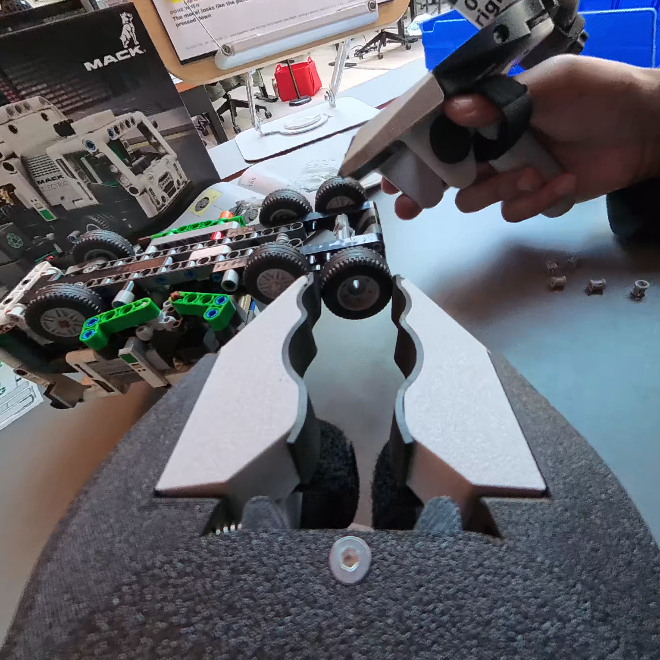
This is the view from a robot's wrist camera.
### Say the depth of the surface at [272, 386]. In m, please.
Roughly 0.086 m.

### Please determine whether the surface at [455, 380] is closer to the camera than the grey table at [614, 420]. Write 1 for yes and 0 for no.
1

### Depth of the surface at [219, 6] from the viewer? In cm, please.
Roughly 40.2 cm.

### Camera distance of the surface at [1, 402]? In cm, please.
Roughly 28.6 cm.

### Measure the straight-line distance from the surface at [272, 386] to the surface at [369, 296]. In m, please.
Roughly 0.070 m.

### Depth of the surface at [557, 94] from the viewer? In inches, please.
Roughly 7.2 in.

